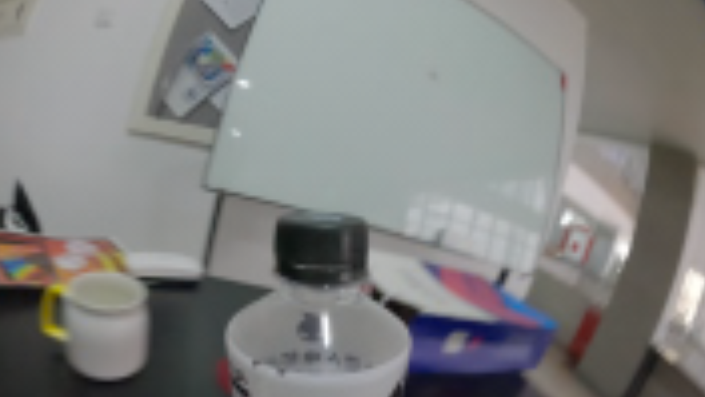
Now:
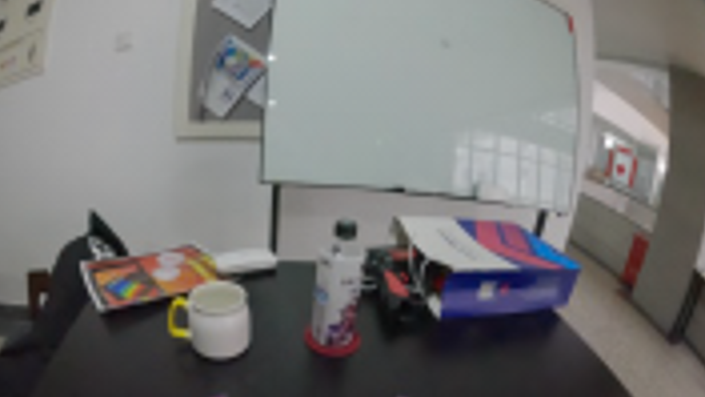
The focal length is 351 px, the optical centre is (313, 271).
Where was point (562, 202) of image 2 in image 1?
[525, 264]
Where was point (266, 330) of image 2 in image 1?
[168, 354]
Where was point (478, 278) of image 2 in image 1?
[449, 326]
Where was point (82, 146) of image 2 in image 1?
[35, 120]
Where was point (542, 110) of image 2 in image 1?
[521, 164]
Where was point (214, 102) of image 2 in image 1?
[175, 99]
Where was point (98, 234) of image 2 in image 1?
[19, 209]
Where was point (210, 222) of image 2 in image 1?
[143, 230]
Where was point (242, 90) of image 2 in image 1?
[207, 92]
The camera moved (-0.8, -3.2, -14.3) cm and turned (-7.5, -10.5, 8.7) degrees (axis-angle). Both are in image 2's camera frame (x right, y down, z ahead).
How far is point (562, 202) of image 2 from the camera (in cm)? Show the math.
Same point in image 1: (525, 264)
Lens distortion: too large to triangulate
Estimated depth ≈ 112.2 cm
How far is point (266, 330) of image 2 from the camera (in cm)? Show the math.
Same point in image 1: (168, 354)
Lens distortion: too large to triangulate
Estimated depth ≈ 55.3 cm
